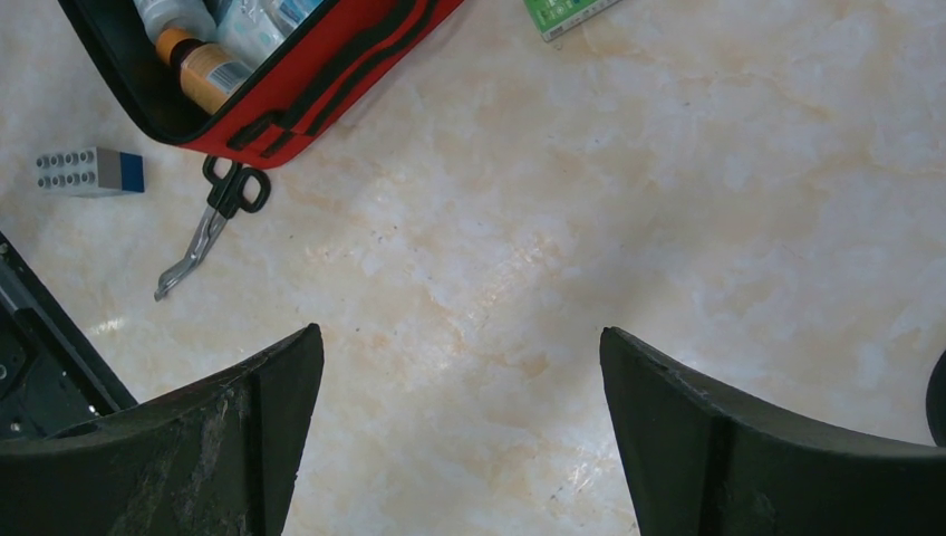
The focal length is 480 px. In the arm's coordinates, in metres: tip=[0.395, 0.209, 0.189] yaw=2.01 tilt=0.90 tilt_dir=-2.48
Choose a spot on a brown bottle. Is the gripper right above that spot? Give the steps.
Brown bottle: pixel (211, 73)
Going straight down, the gripper lands at: (535, 304)
Offset right in the picture ≈ -0.205 m
Offset up in the picture ≈ 0.151 m
Picture right, in the arm's axes = (cos(yaw), sin(yaw)) = (cos(2.01), sin(2.01)) = (-0.425, 0.905)
Picture up, in the arm's axes = (-sin(yaw), cos(yaw)) = (-0.905, -0.425)
Move = offset right × picture right + offset up × picture up = -0.205 × (-0.425, 0.905) + 0.151 × (-0.905, -0.425) = (-0.050, -0.250) m
New position = tip + move = (0.395, 0.209) + (-0.050, -0.250) = (0.345, -0.041) m
Distance to move = √((-0.050)² + (-0.250)²) = 0.255 m
Lined up (within 0.02 m)? 0.255 ≥ 0.02, so no
